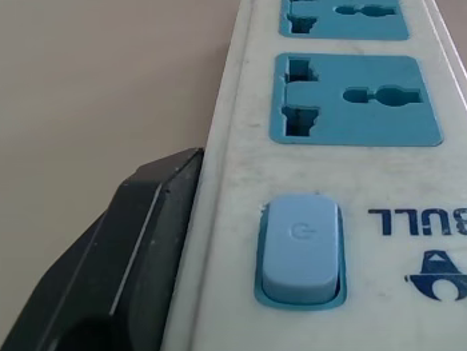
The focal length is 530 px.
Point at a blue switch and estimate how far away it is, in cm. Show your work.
Location: (300, 250)
Edges: (256, 251), (343, 251)
Size in the image = 343 − 256 = 87 px
Physical size ≈ 1.2 cm
Depth = focal length × physical size ÷ size in the image = 530 × 1.2 ÷ 87 = 7.3 cm
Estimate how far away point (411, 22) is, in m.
0.141
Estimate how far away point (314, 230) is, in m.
0.077
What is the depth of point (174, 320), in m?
0.070
